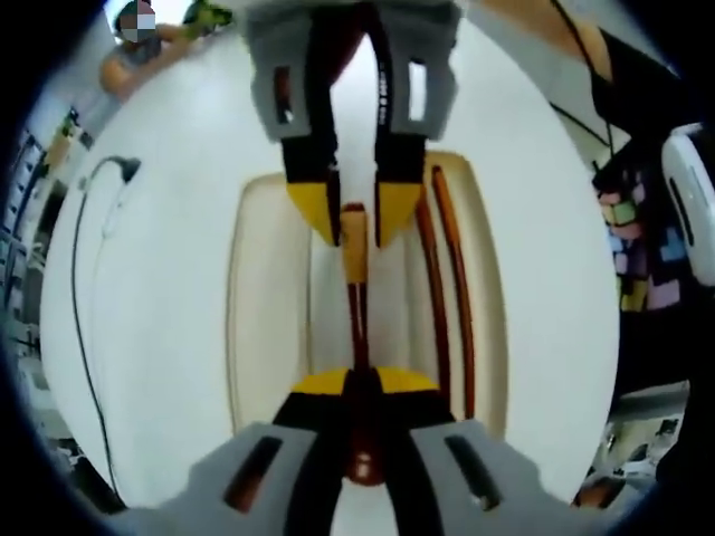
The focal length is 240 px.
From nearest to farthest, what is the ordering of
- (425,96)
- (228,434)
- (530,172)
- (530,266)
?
(425,96)
(228,434)
(530,266)
(530,172)

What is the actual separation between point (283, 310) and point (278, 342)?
0.019 metres

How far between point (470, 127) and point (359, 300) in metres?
0.195

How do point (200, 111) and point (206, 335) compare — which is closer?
point (206, 335)

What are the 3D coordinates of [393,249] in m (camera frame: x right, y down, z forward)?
(0.018, -0.011, 0.144)

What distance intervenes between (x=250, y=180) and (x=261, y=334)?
115 millimetres

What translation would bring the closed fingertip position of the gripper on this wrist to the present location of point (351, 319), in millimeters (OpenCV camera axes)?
(-5, -21, 5)

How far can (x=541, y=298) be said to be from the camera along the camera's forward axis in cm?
13.5

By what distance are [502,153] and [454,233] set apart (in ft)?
0.381

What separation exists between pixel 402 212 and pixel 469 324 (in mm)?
76

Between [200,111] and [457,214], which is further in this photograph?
[200,111]

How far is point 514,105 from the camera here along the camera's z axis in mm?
206

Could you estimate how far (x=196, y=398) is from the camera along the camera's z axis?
11.3 cm

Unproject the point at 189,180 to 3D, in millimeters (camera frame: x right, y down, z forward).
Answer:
(-164, -81, 163)

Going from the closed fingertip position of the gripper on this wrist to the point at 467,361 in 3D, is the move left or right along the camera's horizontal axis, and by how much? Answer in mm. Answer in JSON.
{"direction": "right", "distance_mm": 64}

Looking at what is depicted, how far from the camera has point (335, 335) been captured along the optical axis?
0.129 metres

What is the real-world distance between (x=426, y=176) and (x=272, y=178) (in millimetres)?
116

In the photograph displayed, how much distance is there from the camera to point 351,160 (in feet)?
0.540

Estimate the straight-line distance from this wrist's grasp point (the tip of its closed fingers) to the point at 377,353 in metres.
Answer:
0.010

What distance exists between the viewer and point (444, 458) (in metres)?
0.042

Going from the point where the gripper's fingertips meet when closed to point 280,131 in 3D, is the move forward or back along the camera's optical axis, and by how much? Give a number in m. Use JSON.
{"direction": "back", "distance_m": 0.038}

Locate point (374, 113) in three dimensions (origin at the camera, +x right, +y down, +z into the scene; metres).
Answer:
(0.010, -0.142, 0.183)

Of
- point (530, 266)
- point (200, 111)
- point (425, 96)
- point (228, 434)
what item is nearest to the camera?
point (425, 96)

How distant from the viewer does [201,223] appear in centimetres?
15.0

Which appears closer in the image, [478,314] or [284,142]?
[284,142]

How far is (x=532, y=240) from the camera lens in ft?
0.486

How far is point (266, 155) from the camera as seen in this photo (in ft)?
0.549
